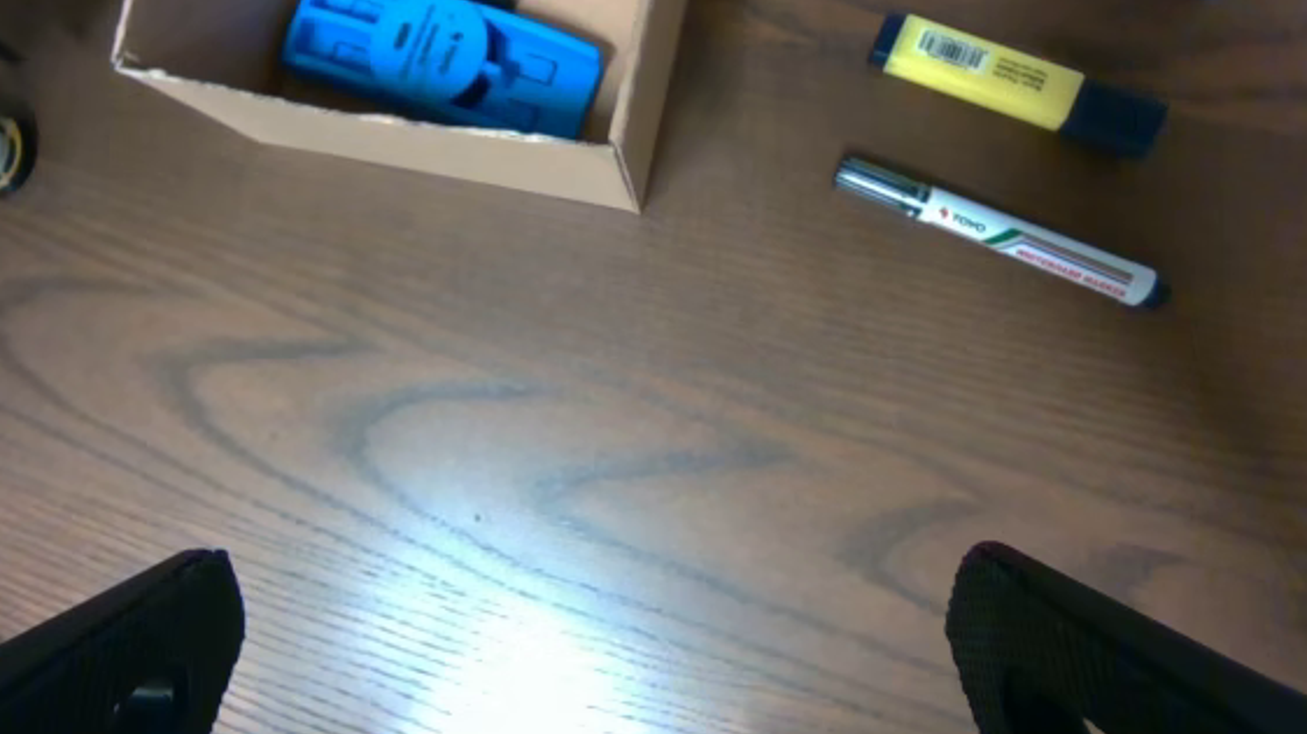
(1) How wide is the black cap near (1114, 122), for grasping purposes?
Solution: 3.2 cm
